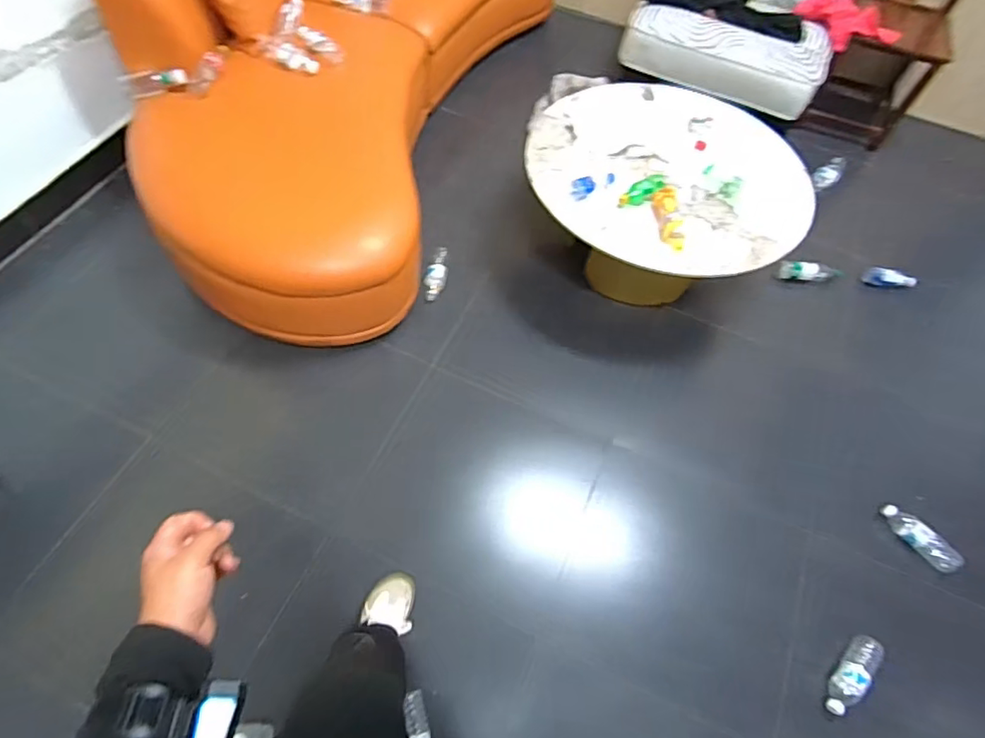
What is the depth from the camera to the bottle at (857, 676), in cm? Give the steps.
Edge pixels: (875, 639), (831, 714)
Actual size across the view ~ 20.9 cm
Size in pixels = sqrt((875 - 831)**2 + (714 - 639)**2) = 87 px
Focal length ~ 560 px
Depth = focal length * actual size / size in pixels = 560 * 20.9 / 87 = 134.5 cm
